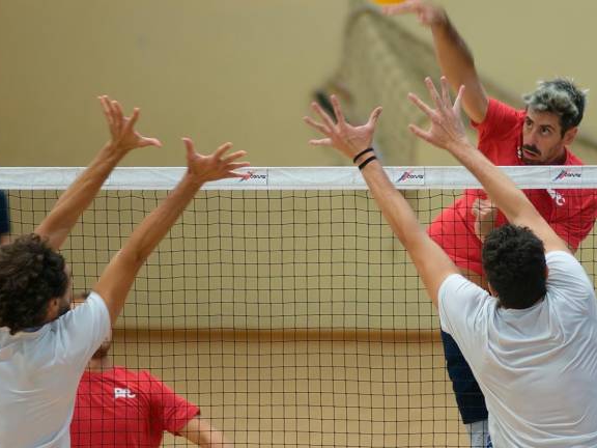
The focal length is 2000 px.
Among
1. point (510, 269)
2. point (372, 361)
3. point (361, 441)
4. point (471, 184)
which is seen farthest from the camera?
point (372, 361)

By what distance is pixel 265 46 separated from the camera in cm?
2151

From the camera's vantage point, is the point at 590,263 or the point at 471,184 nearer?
the point at 471,184

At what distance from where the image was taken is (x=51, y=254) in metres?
6.71

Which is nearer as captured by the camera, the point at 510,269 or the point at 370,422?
the point at 510,269

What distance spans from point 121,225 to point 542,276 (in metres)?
14.8

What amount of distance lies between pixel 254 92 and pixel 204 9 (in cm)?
105

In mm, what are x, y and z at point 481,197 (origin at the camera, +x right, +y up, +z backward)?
(939, 136, -10235)

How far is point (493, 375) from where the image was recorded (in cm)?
684

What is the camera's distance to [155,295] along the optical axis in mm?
21842

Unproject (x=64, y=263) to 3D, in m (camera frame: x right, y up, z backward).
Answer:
(-0.80, -0.14, -6.86)

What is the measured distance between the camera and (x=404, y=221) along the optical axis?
7.44 metres

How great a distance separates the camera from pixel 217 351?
2070 centimetres

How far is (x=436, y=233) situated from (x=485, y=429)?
3.45ft

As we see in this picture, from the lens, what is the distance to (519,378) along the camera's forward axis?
6.71 meters

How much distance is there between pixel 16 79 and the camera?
22.2 metres

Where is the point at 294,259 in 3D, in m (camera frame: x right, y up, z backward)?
(-0.04, -0.38, -21.21)

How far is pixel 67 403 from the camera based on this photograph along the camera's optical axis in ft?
22.4

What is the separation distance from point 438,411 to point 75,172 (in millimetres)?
6365

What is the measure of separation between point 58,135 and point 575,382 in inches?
629

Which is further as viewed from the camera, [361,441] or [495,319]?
[361,441]

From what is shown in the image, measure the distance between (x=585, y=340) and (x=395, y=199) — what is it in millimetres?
1114

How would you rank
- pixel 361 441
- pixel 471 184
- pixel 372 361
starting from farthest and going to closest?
1. pixel 372 361
2. pixel 361 441
3. pixel 471 184
